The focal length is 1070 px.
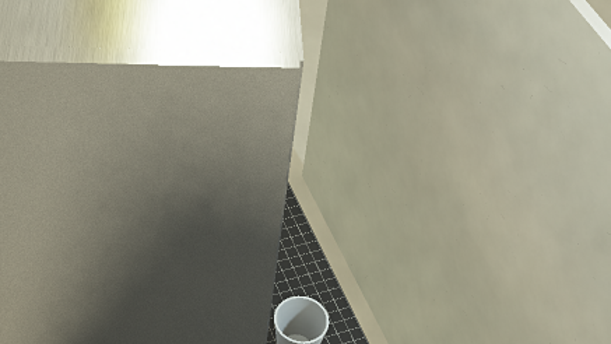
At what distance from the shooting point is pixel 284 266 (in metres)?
1.620

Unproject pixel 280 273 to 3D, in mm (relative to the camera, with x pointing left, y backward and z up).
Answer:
(38, -1611, -151)

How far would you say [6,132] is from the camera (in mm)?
902

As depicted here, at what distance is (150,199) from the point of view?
0.984 metres

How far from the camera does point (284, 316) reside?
4.934 ft

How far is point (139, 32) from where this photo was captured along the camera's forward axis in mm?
874

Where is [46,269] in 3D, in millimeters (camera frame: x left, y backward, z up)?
(258, -1061, -97)

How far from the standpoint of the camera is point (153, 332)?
1.161 metres

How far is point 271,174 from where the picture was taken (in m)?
0.966

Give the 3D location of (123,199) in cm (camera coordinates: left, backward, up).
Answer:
(16.7, -98.2, -2.5)

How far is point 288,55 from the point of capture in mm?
872

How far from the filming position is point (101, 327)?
1.149 m
